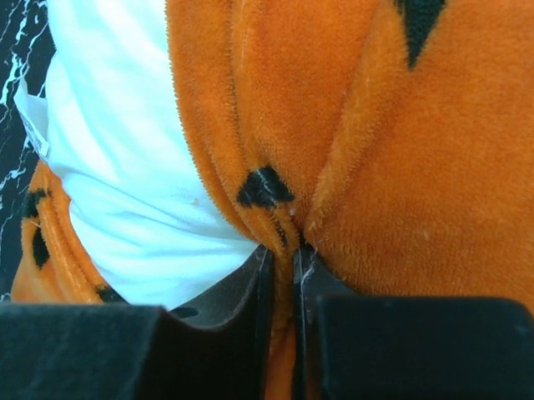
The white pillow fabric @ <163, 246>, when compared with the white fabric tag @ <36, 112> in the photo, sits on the right.
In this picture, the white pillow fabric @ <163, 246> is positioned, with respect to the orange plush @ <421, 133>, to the left.
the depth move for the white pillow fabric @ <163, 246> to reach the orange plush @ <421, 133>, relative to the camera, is closer
